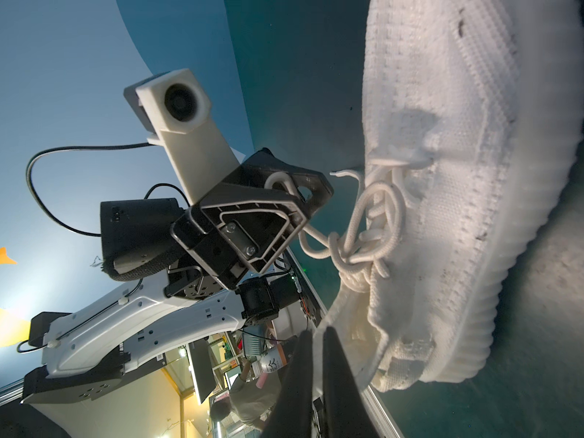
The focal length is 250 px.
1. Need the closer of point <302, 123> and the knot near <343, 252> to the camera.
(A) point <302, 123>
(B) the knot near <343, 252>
B
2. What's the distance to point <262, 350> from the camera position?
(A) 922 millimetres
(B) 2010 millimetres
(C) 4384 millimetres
A
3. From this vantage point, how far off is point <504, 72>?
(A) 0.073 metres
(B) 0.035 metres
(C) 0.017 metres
A
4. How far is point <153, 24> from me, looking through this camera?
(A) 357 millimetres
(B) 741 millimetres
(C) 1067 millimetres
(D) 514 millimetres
D
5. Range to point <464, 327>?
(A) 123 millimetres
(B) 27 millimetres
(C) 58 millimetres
A
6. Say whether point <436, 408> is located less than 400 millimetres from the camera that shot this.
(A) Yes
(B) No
A
